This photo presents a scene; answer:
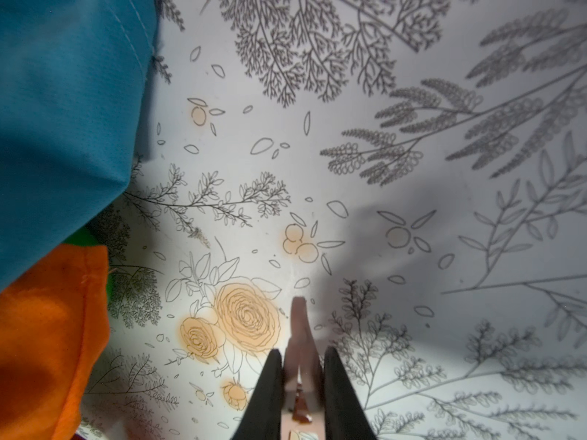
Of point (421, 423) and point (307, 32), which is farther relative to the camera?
point (421, 423)

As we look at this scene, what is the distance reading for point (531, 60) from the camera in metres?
0.07

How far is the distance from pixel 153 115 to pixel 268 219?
71mm

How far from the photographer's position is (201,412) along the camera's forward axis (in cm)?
16.7

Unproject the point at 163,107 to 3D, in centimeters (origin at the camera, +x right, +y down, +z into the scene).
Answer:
(-5.9, -4.8, 11.4)

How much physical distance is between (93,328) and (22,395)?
0.075ft

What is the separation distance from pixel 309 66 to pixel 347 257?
2.65 inches

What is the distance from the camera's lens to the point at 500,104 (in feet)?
0.23

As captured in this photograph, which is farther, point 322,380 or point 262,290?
point 262,290

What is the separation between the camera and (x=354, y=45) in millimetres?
80

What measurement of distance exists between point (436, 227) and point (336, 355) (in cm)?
5.2

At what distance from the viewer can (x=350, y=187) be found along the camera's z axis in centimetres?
9.2

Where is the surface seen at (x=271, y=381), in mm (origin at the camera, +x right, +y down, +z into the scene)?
(-6, 46, 75)

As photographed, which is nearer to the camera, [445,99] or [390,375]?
[445,99]

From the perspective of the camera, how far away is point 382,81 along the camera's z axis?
0.08 metres

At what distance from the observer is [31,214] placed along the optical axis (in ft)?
0.27

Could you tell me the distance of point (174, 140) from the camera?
0.380 feet
